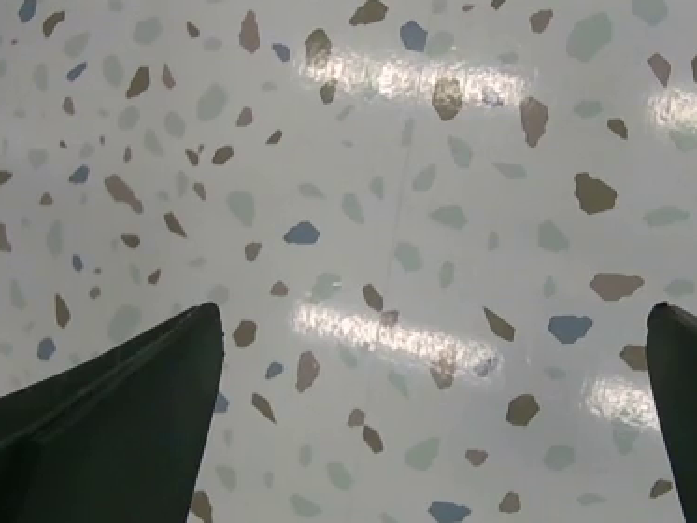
Q: Next: the spot at pixel (249,464) or the spot at pixel (505,2), which is closer to the camera?
A: The spot at pixel (505,2).
Q: Of the spot at pixel (21,144) and the spot at pixel (492,159), which lies nearer to the camera?
A: The spot at pixel (492,159).
Q: Which is farther from the spot the photo was taken from, the spot at pixel (238,441) or the spot at pixel (475,473)?
A: The spot at pixel (238,441).
Q: i need the depth for the spot at pixel (28,73)
A: 44.3 centimeters.
Q: need distance the spot at pixel (505,2) to the spot at pixel (238,441)
A: 25.0 centimeters.
